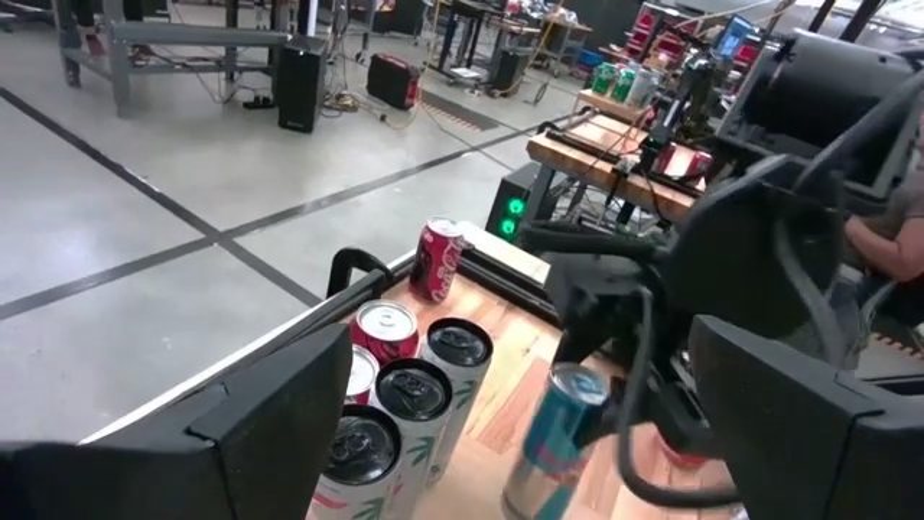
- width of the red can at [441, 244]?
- About 6.3 cm, judging by the image.
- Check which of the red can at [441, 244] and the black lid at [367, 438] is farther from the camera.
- The farther one is the red can.
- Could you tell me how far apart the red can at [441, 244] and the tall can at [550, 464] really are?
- Approximately 38.6 cm.
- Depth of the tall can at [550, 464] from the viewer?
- Around 35.0 cm.
